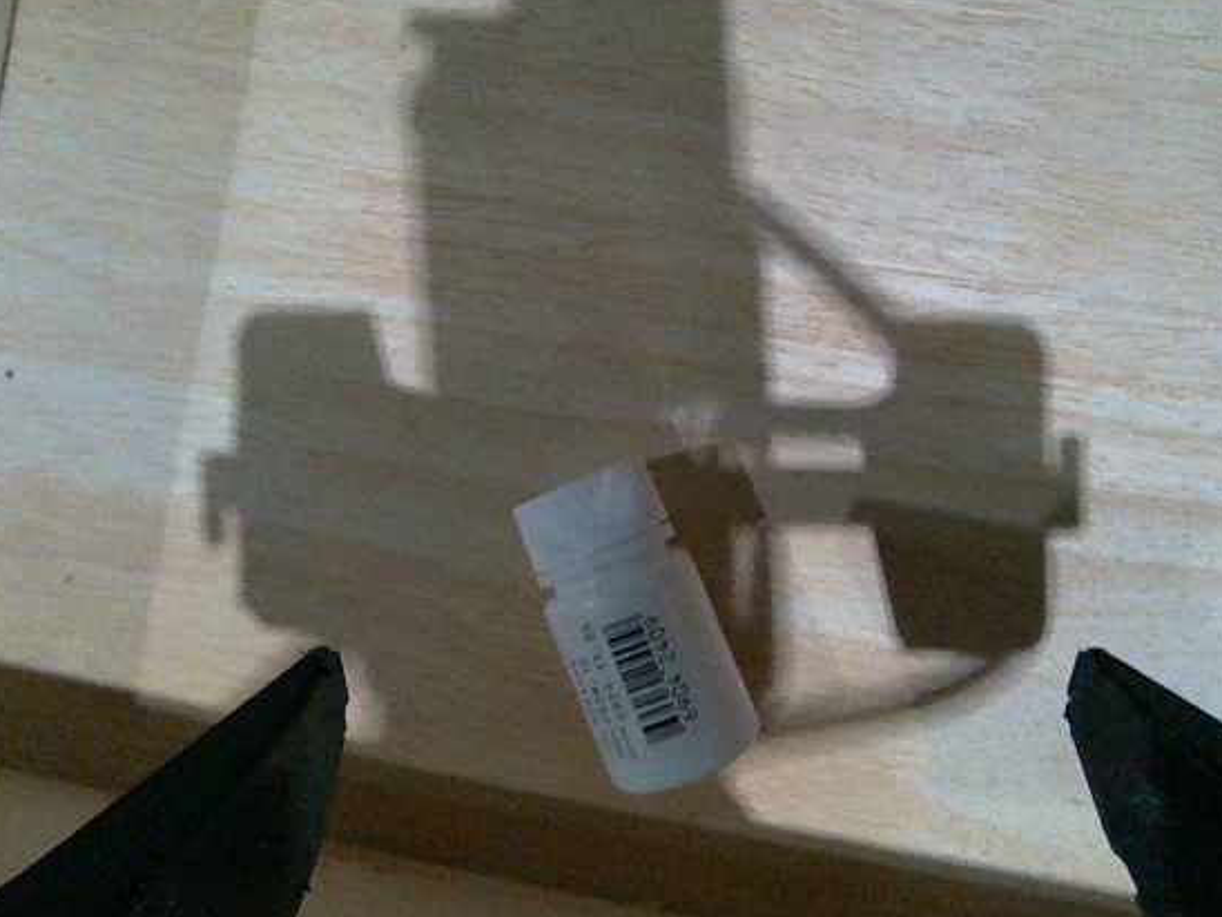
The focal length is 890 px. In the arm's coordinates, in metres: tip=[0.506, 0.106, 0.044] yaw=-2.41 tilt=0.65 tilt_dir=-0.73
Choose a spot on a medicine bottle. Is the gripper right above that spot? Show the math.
Medicine bottle: pixel (634, 632)
Spot straight below the gripper: (697, 655)
Offset right in the picture: about -0.010 m
Offset up in the picture: about 0.004 m
Picture right, in the arm's axes = (cos(yaw), sin(yaw)) = (cos(-2.41), sin(-2.41)) = (-0.744, -0.668)
Picture up, in the arm's axes = (-sin(yaw), cos(yaw)) = (0.668, -0.744)
Move = offset right * picture right + offset up * picture up = -0.010 * (-0.744, -0.668) + 0.004 * (0.668, -0.744) = (0.010, 0.004) m
Target = tip + move = (0.506, 0.106) + (0.010, 0.004) = (0.516, 0.110) m
Length of the move = sqrt(0.010^2 + 0.004^2) = 0.011 m
Lined up (within 0.02 m)? 0.011 < 0.02, so yes
